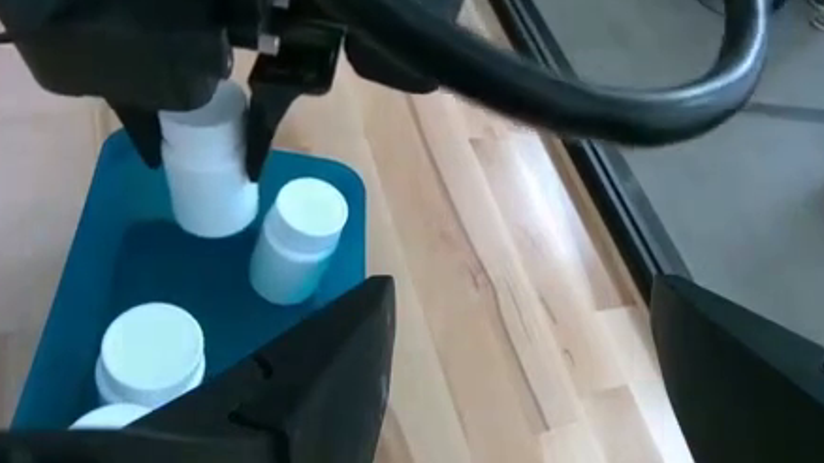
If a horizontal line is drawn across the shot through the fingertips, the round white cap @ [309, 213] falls above it.
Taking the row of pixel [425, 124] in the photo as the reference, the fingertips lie below it.
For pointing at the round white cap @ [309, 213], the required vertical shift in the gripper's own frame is down.
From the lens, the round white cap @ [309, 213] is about 11.8 inches away.
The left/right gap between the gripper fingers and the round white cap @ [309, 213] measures 3.7 inches to the left.
